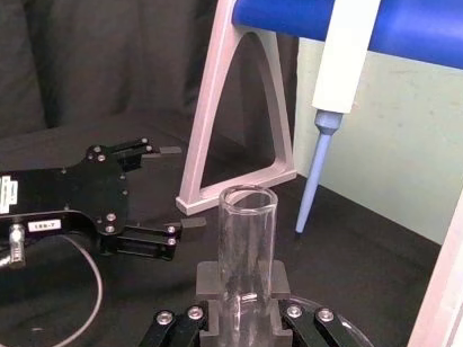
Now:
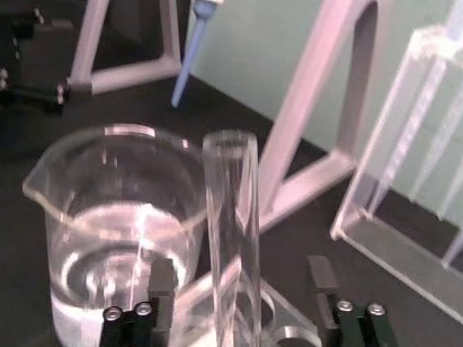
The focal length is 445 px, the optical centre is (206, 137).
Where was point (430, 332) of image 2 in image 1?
out of view
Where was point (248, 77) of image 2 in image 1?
[366, 168]
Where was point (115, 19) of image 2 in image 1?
[219, 120]
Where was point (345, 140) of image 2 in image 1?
out of view
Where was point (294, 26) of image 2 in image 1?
[416, 111]
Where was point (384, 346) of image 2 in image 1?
on the gripper
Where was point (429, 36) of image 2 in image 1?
out of view
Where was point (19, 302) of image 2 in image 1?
out of view
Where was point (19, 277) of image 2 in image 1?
out of view
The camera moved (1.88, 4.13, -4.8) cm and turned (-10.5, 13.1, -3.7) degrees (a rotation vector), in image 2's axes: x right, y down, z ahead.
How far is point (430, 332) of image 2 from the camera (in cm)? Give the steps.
Same point in image 1: out of view, so can't triangulate
Depth by eye: about 32.2 cm
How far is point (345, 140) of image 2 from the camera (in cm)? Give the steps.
Same point in image 1: out of view, so can't triangulate
Depth by eye: about 45.3 cm
